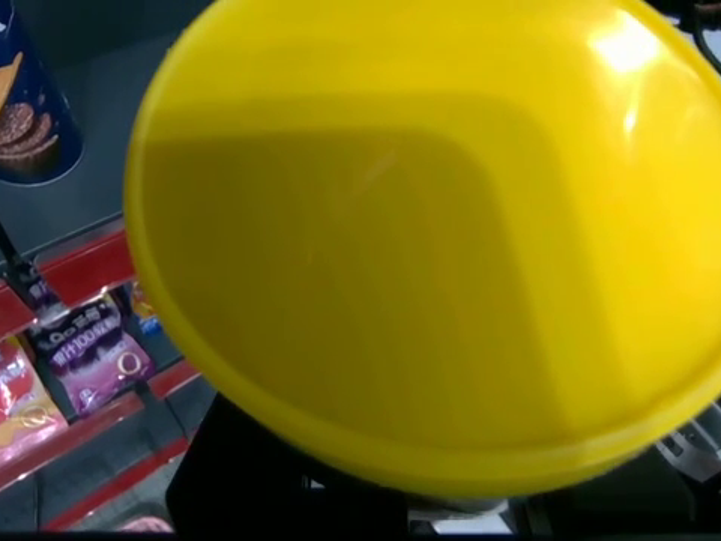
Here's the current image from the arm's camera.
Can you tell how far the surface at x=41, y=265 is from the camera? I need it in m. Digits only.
0.316
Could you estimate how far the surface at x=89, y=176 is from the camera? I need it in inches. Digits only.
13.5
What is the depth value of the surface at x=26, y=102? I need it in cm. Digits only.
28.0
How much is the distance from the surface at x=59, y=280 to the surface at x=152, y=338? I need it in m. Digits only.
0.397
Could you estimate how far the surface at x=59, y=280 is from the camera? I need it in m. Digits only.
0.327
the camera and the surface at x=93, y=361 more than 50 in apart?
No.
